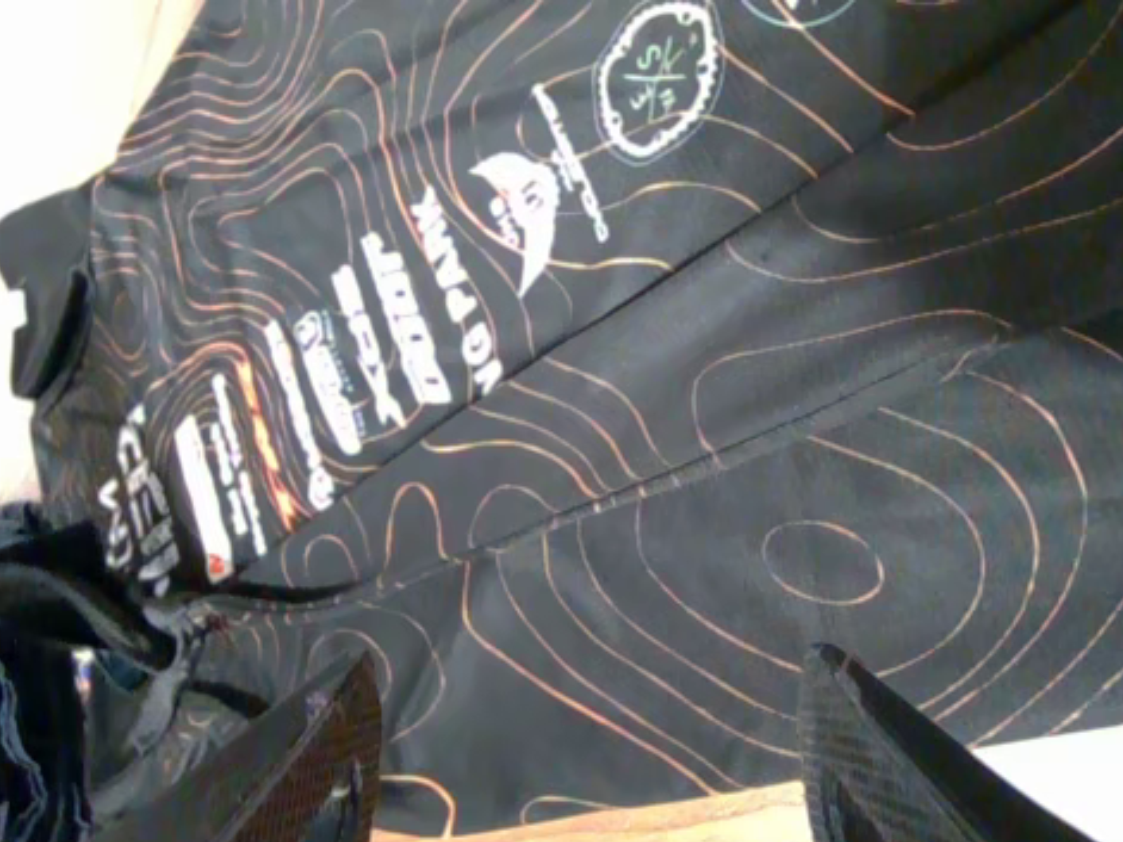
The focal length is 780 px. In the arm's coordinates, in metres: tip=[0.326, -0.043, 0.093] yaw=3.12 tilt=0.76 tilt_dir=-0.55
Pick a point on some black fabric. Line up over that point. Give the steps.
Black fabric: pixel (895, 397)
Spot straight below the gripper: (878, 553)
Gap right in the image ≈ 0.002 m
Gap up in the image ≈ 0.035 m
Image right, in the arm's axes = (cos(yaw), sin(yaw)) = (cos(3.12), sin(3.12)) = (-1.000, 0.022)
Image up, in the arm's axes = (-sin(yaw), cos(yaw)) = (-0.022, -1.000)
Move = gap right * image right + gap up * image up = 0.002 * (-1.000, 0.022) + 0.035 * (-0.022, -1.000) = (-0.003, -0.035) m
Target = tip + move = (0.326, -0.043) + (-0.003, -0.035) = (0.323, -0.078) m
Distance to move = sqrt((-0.003)^2 + (-0.035)^2) = 0.035 m
Lined up already (within 0.02 m)? 0.035 >= 0.02, so no
